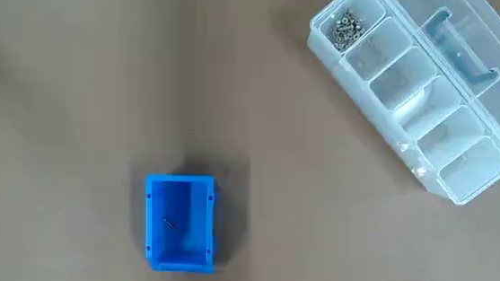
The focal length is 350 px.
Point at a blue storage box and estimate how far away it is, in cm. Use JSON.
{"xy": [180, 201], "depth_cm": 64.5}
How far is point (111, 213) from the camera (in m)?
0.661
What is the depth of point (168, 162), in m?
0.642
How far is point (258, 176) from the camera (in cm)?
62.9
